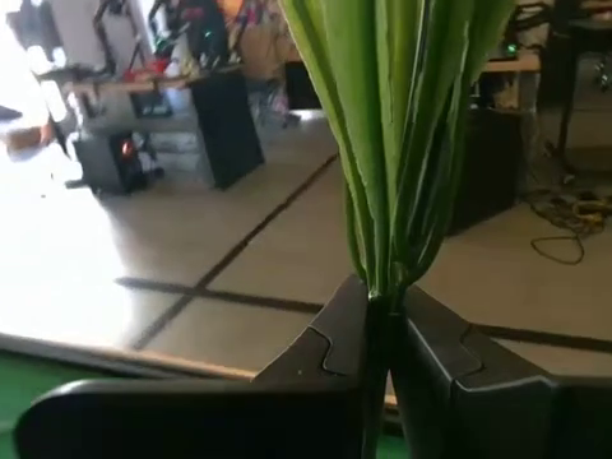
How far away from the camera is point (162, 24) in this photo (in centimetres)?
345.4

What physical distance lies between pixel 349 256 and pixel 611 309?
1.21 metres

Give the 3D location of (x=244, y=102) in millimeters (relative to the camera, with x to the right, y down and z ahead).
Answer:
(-515, -1075, 3560)

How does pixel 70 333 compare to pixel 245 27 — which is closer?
pixel 70 333

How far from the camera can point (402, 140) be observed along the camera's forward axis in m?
0.08

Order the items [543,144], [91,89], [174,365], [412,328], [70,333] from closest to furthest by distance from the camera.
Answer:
1. [412,328]
2. [174,365]
3. [70,333]
4. [543,144]
5. [91,89]

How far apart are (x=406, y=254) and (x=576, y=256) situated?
227.4 cm

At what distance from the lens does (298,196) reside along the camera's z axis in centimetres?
301.3

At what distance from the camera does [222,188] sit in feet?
11.13

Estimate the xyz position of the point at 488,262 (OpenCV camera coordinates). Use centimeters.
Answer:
(91.9, 16.3, 200.3)

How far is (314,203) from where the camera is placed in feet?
9.46

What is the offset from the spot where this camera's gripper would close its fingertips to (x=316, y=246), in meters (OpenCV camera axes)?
(0.046, 0.079, 2.251)

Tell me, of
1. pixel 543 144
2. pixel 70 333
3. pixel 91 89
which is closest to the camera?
pixel 70 333

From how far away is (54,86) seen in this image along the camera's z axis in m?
3.67

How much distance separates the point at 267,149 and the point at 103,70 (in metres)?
1.55

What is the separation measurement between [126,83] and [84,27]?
85.8 cm

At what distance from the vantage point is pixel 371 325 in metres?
0.09

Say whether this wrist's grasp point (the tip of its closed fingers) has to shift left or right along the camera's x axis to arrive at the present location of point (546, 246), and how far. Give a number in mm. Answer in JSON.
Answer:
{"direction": "right", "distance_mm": 1234}

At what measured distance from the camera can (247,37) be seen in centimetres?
395.4

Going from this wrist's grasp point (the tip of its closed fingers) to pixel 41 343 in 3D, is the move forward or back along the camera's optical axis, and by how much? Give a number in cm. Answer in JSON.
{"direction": "forward", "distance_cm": 42.4}

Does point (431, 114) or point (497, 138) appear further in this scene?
point (497, 138)

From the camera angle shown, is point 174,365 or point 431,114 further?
point 174,365

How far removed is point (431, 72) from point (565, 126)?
3232 mm

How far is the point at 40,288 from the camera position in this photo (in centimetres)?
239.8

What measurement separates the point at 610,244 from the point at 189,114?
285.6cm

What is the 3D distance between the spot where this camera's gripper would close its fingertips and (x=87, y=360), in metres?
0.49

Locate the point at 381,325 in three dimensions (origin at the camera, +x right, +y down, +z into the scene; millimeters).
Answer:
(17, 21, 91)
